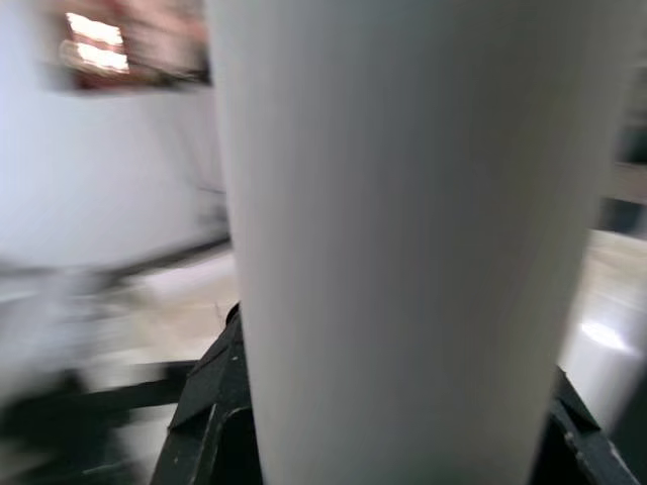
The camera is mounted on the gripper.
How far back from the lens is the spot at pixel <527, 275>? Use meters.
0.048 meters.
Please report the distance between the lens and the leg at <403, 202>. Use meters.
0.043 meters.
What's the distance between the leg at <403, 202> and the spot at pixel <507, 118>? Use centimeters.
1.3 centimeters.
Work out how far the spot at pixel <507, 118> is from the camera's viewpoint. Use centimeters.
4.0 centimeters.
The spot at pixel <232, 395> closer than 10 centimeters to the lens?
Yes.
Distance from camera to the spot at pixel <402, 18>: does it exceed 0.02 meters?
Yes.
